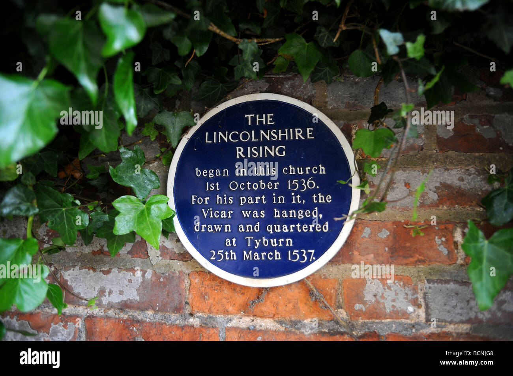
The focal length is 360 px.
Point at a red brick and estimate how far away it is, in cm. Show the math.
Location: (292, 335)
Endpoints: (227, 335), (378, 338)
Apparent span = √((378 - 227)² + (338 - 335)²) = 151 px
True span ≈ 22.8 cm
Distance = focal length × true span / apparent span = 360 × 22.8 / 151 = 54.4 cm
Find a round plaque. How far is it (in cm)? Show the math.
Location: (263, 190)
Endpoints: (241, 283), (284, 97)
Apparent span = √((284 - 241)² + (283 - 97)²) = 191 px
True span ≈ 28.8 cm
Distance = focal length × true span / apparent span = 360 × 28.8 / 191 = 54.3 cm
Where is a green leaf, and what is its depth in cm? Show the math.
Location: (78, 51)
Endpoints: (64, 18), (96, 100)
Apparent span = √((96 - 64)² + (100 - 18)²) = 88 px
True span ≈ 8.3 cm
Distance = focal length × true span / apparent span = 360 × 8.3 / 88 = 34.0 cm
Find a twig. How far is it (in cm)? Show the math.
Location: (330, 308)
Endpoints: (304, 278), (357, 340)
Apparent span = √((357 - 304)² + (340 - 278)²) = 82 px
True span ≈ 12.2 cm
Distance = focal length × true span / apparent span = 360 × 12.2 / 82 = 53.6 cm
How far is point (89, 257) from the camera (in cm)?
60.8
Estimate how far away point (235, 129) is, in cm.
55.8
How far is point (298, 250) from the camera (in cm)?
53.0
